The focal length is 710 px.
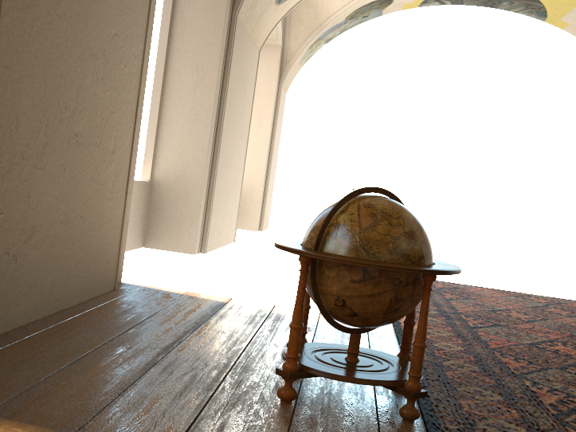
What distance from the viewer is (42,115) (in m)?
5.44

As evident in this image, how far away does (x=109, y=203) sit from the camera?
7.21 meters

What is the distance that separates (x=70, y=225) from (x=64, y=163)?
0.61 metres

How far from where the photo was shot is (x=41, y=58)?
529 cm

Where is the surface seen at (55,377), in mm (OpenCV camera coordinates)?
(-1438, 998, 4387)

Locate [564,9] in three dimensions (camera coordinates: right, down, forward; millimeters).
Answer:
(7606, -5686, 19342)

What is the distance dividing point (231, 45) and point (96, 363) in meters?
8.52

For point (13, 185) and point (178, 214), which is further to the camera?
point (178, 214)

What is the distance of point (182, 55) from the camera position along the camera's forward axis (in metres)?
12.0

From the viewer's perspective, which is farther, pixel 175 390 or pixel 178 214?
pixel 178 214

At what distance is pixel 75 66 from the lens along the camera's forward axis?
592cm

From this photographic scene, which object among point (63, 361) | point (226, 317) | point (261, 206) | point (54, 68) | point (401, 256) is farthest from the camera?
point (261, 206)

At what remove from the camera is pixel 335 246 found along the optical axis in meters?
4.46

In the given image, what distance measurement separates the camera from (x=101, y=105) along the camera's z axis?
261 inches

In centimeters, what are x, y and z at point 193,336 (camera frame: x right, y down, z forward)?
(-80, 102, 597)

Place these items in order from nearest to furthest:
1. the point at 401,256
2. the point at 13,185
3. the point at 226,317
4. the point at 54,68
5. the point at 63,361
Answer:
the point at 401,256 → the point at 63,361 → the point at 13,185 → the point at 54,68 → the point at 226,317

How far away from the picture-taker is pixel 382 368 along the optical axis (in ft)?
15.5

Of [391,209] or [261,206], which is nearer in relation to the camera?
[391,209]

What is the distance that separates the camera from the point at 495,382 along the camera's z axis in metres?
5.67

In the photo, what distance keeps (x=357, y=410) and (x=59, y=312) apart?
9.91 feet

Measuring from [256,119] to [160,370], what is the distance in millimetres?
15434

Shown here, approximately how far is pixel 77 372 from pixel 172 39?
8466 mm

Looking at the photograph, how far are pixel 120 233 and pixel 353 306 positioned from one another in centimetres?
393
